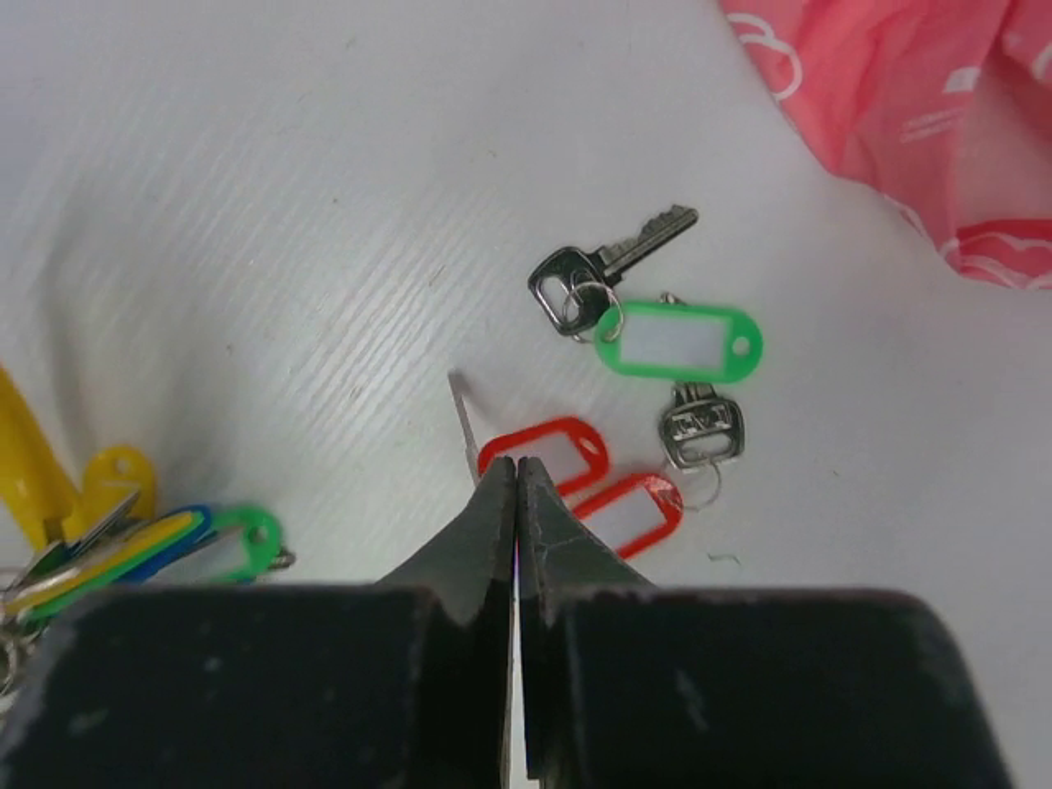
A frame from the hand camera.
> What distance separates the red-tagged key at 633,513 from the camera?
[A] 10.1 cm [B] 19.3 cm
B
> Measure the width of the green-tagged key at 666,341 from the image.
[A] 4.6 cm [B] 2.1 cm
B
> Tell me the distance between the camera and the green-tagged key at 666,341.
[A] 8.6 cm [B] 18.6 cm
B
